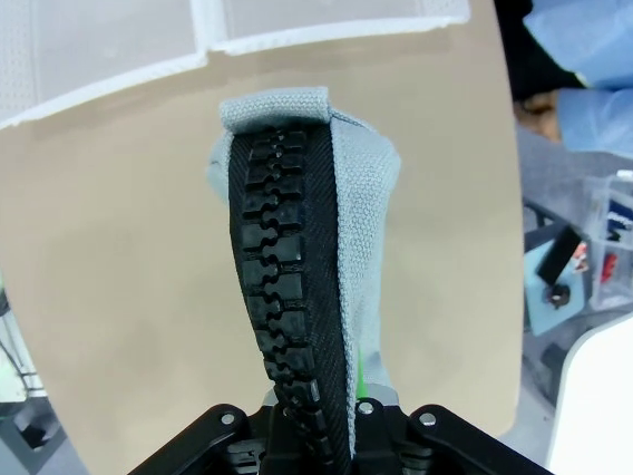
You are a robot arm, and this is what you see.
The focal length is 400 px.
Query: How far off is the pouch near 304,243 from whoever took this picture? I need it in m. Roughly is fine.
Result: ~0.08 m.
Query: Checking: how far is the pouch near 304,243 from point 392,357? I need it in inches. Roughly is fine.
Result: ~15 in.
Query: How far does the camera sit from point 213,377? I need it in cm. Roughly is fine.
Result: ~42 cm.
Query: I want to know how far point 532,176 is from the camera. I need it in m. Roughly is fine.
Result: ~1.34 m.
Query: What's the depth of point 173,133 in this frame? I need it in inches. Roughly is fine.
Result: ~14 in.
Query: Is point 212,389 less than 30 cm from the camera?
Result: Nope.
